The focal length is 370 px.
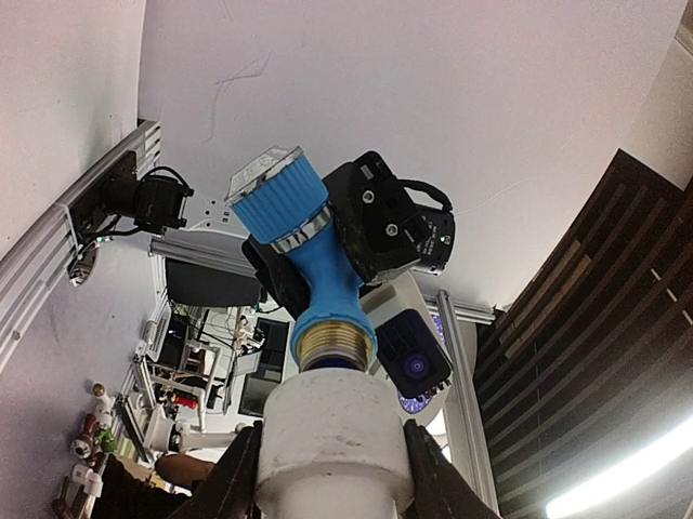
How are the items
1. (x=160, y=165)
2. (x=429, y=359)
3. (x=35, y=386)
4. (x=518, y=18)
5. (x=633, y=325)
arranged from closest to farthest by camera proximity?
(x=429, y=359), (x=35, y=386), (x=518, y=18), (x=160, y=165), (x=633, y=325)

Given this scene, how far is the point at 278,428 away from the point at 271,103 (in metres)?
0.621

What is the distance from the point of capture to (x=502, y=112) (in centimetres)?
60.5

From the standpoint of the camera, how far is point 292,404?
0.279ft

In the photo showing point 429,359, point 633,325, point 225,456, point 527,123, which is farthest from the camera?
point 633,325

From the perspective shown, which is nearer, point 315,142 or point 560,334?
point 315,142

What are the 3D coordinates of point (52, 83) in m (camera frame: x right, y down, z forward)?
(-0.338, -0.201, 0.314)

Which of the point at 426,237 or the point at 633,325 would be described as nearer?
the point at 426,237

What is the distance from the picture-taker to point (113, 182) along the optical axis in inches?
19.49

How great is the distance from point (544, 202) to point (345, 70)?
19.93 inches

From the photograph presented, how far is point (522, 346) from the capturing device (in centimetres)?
229.7

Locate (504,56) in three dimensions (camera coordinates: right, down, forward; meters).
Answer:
(0.291, -0.343, 0.538)

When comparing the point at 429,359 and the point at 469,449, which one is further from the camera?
the point at 469,449

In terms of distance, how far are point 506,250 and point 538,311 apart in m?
1.744

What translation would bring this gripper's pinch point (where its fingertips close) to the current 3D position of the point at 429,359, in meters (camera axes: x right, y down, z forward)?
(0.054, 0.012, 0.115)

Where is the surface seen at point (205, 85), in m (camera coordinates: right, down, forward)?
(-0.236, -0.298, 0.584)

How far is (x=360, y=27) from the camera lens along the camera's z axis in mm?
524

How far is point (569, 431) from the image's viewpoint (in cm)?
165.2

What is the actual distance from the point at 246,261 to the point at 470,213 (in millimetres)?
512

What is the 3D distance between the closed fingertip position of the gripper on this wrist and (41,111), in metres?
0.463

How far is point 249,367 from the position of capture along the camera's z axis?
2.819m

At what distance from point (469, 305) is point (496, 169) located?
39.9 centimetres

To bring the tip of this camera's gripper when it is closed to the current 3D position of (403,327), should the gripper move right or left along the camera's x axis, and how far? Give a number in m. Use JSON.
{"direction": "right", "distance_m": 0.039}

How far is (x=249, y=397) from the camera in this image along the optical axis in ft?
16.059

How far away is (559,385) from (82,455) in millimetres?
2293

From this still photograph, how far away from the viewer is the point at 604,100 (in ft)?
1.840

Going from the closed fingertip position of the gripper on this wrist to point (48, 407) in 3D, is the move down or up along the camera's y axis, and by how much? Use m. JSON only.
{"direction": "down", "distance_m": 0.181}
